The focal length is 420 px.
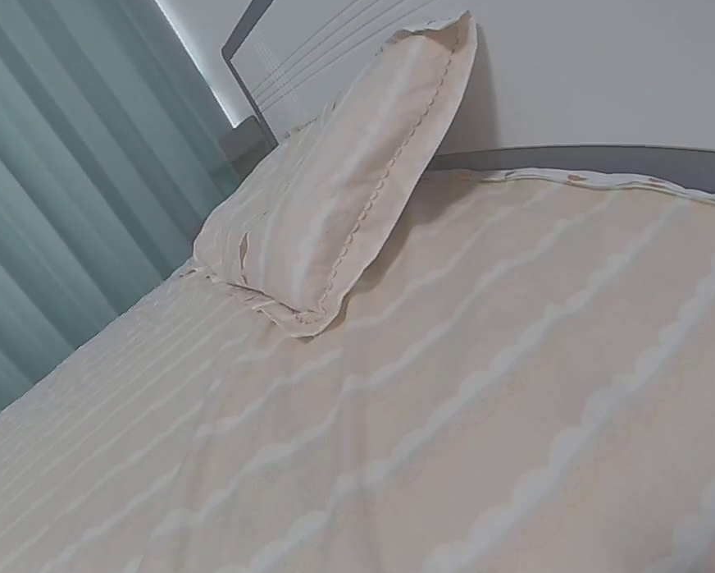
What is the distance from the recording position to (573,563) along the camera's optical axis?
142 millimetres

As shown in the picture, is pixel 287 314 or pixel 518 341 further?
pixel 287 314

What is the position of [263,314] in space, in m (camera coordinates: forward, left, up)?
(0.510, 0.113, -0.032)

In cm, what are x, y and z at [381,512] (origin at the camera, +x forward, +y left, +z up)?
(20.2, -1.5, -11.6)

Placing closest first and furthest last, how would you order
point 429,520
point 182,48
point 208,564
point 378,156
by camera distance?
point 429,520
point 208,564
point 378,156
point 182,48

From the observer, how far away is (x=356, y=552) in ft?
0.605

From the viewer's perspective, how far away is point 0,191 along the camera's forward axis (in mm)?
1128

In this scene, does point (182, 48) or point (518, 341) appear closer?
point (518, 341)

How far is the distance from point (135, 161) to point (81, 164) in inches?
7.27

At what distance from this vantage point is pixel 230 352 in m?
0.464

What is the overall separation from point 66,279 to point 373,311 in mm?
1314

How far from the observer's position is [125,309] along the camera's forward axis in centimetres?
138.0

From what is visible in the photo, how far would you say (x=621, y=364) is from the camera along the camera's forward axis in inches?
8.98

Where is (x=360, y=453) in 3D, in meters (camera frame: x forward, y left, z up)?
(0.247, -0.003, -0.101)

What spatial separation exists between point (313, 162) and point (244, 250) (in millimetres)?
155

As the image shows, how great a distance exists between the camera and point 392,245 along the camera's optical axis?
0.522 meters

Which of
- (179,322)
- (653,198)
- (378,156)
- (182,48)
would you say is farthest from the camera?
(182,48)

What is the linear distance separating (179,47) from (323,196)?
128.8 cm

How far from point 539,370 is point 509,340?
4.0cm

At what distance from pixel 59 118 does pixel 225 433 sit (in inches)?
55.72

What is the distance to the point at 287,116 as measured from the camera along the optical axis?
3.529 ft

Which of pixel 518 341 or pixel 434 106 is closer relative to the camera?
pixel 518 341

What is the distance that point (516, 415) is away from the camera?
0.227 m
